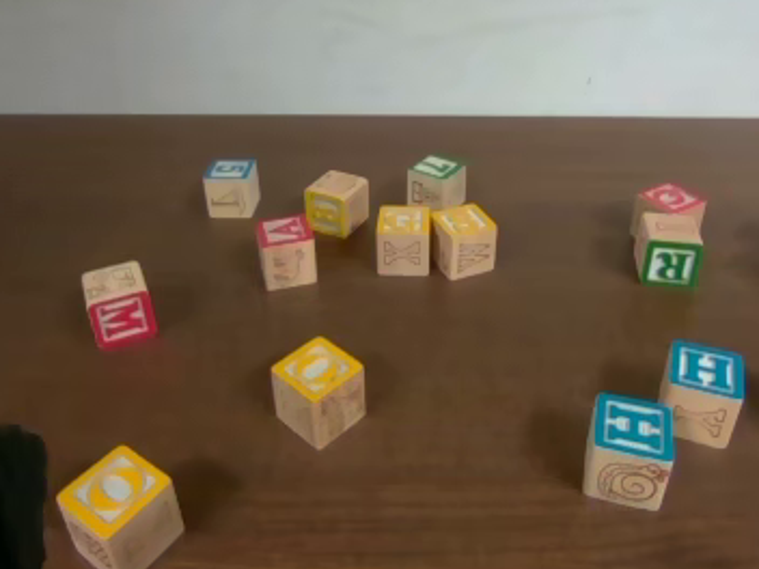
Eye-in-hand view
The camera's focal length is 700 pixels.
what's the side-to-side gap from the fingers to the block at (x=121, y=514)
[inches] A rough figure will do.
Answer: left 4
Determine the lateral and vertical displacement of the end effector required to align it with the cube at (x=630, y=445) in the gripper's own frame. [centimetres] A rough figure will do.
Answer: right 9; down 13
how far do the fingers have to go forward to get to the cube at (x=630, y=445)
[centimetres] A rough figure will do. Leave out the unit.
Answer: 13
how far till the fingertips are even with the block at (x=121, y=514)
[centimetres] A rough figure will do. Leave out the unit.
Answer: 10
